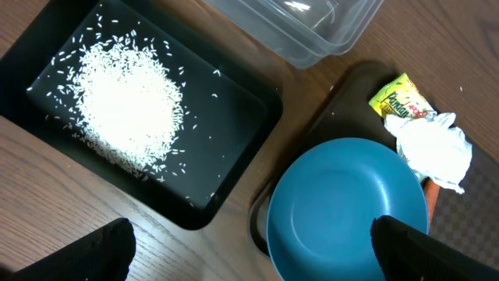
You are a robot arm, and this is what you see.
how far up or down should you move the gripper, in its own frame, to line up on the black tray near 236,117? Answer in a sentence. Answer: The gripper's vertical error to the black tray near 236,117, expressed in its own frame, is 4.4cm down.
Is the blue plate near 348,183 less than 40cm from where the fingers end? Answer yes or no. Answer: yes
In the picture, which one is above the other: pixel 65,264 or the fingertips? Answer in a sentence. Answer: The fingertips appear above pixel 65,264 in the picture.
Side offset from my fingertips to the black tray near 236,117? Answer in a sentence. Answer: With respect to the gripper tips, the lateral displacement of the black tray near 236,117 is 1.9cm to the left.
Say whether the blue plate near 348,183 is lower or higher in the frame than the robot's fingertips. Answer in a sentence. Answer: In the frame, the blue plate near 348,183 appears higher than the robot's fingertips.
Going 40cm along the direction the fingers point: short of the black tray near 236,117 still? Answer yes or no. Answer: no
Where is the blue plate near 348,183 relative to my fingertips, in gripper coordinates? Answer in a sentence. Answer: The fingertips will meet the blue plate near 348,183 after a gripper-frame move of 13.2cm to the right, 12.9cm down and 21.0cm forward.
